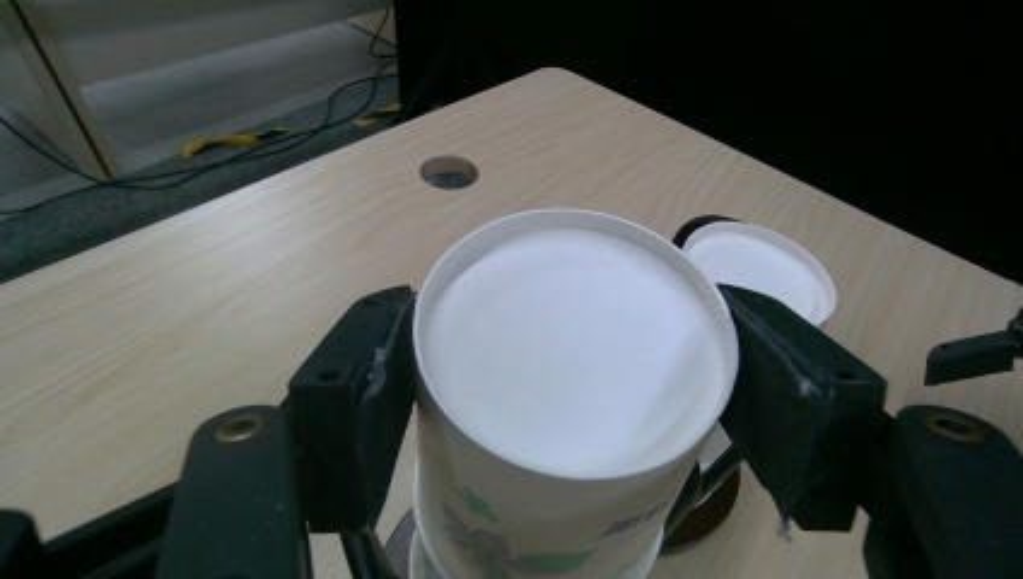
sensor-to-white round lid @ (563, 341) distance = 103 millimeters.
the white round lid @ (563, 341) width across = 60 millimeters.
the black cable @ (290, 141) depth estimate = 1602 millimeters.
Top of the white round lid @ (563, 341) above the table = 186 millimeters.
